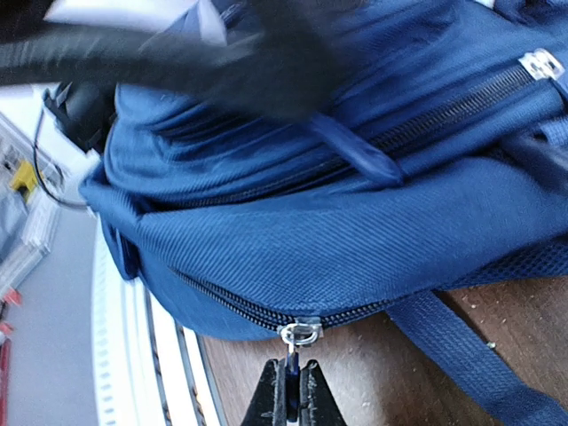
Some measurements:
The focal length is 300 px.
[request] Please tell me the depth of point (447,262) as seen from the camera. (Unit: cm) A rough figure will do.
[reply] 8 centimetres.
[request] How much farther away does the counter located at (398,372) sit than point (388,26) (cm)? A rough figure will do.
[reply] 5 centimetres.
[request] I'd like the distance from the camera to the student bag located at (338,222). (Unit: cm) A rough figure will do.
[reply] 8 centimetres.
[request] What's the distance to point (413,106) from the camera position (cm)? A rough figure will do.
[reply] 8 centimetres.
[request] Estimate depth: point (266,126). (Unit: cm) A rough figure will do.
[reply] 8 centimetres.
